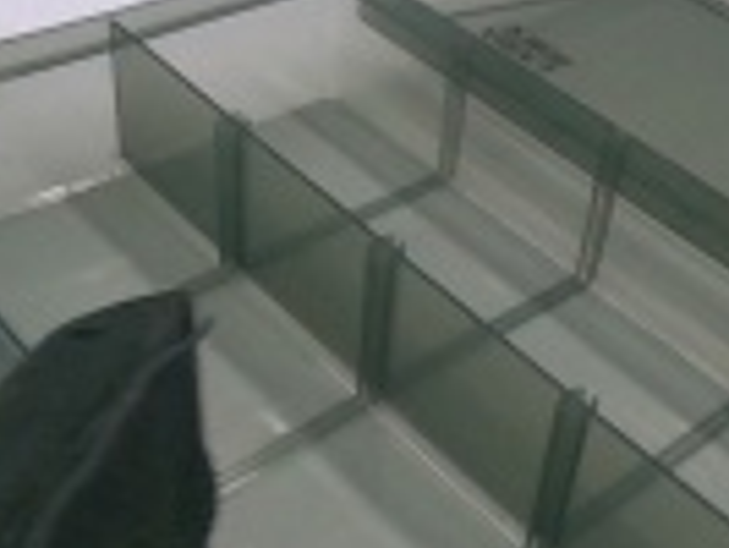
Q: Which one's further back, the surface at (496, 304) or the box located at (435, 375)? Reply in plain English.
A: From the camera's viewpoint, the farther of the surface at (496, 304) and the box located at (435, 375) is the surface at (496, 304).
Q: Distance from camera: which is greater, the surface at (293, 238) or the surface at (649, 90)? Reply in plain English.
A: Depth comparison of the surface at (293, 238) and the surface at (649, 90): the farther is the surface at (649, 90).
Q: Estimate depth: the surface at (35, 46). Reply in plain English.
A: From the viewpoint of this photo, the surface at (35, 46) is 26.5 cm away.
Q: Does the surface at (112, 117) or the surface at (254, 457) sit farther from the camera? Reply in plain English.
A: For the surface at (112, 117) versus the surface at (254, 457), the deeper object is the surface at (112, 117).
